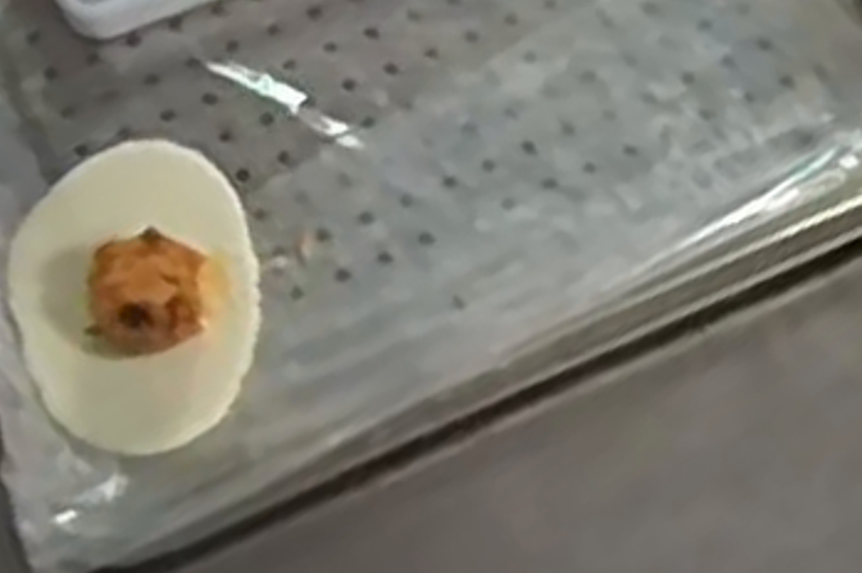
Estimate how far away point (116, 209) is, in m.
0.59
